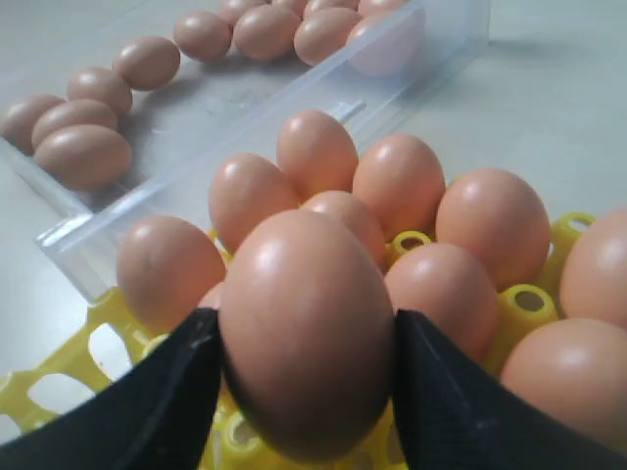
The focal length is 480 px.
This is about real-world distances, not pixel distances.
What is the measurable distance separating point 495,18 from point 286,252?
1.292 ft

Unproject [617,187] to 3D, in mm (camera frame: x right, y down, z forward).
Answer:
(165, -15, 263)

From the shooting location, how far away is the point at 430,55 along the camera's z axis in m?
0.342

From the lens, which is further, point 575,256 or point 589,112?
point 589,112

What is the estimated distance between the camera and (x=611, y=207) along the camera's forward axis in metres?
0.254

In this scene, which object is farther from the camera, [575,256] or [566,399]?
[575,256]

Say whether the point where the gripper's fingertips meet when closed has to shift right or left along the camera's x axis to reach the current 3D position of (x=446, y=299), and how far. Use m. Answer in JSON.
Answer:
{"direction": "right", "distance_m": 0.043}

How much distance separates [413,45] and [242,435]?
0.261 metres

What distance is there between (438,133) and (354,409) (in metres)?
0.253

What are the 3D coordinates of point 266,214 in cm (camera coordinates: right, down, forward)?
(-2.0, 0.0, 21.2)

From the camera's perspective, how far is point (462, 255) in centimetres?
16.2

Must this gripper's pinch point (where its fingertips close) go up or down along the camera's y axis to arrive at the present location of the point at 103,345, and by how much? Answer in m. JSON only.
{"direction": "down", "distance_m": 0.035}

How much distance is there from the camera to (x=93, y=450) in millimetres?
61

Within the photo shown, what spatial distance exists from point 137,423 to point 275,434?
4.0 centimetres

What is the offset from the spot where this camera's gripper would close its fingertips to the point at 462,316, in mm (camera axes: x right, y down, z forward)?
(48, 0, 33)

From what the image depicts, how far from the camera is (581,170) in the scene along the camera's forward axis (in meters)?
0.276

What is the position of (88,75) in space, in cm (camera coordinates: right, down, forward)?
(-16.9, -10.5, 36.9)

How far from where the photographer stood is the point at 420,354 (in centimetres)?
9.7

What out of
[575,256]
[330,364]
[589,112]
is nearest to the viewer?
[330,364]

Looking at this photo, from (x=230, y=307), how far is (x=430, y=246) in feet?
0.278

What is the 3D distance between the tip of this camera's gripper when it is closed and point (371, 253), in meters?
0.070

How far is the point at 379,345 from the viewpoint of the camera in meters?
0.102

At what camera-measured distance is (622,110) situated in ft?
1.005

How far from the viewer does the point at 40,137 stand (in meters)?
0.329

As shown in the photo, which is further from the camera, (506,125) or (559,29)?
(559,29)

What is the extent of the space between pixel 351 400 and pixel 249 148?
17.6 cm

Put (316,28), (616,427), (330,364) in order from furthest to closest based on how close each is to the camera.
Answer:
(316,28), (616,427), (330,364)
